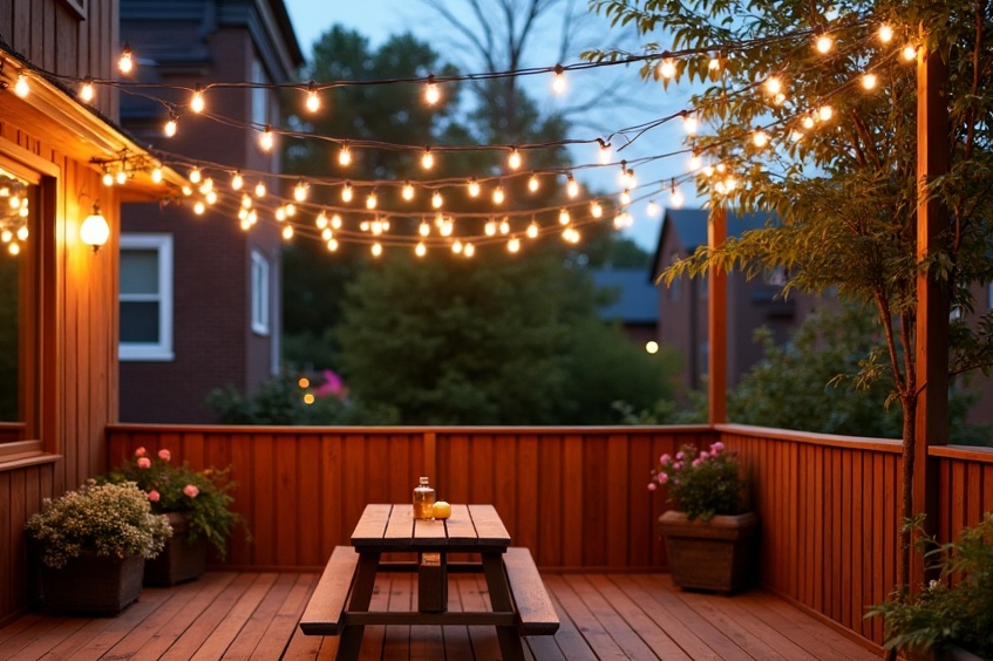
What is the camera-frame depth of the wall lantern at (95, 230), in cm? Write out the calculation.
Opposite edges: (102, 213), (83, 242)
True size across the view: about 22.3 cm
Size in pixels = sqrt((102 - 83)^2 + (242 - 213)^2) = 35 px
Focal length: about 1170 px
Depth = focal length * true size / size in pixels = 1170 * 22.3 / 35 = 745.5 cm
